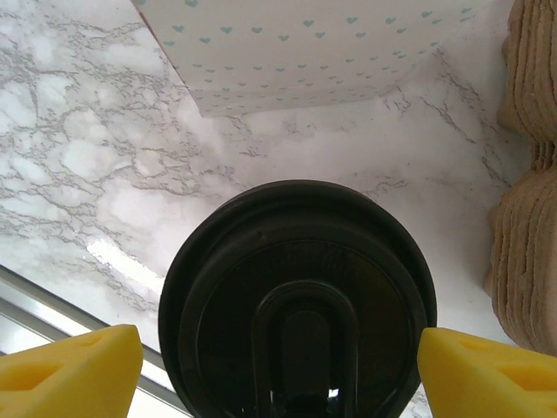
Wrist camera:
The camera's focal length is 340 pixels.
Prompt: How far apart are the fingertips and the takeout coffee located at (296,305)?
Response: 1.1cm

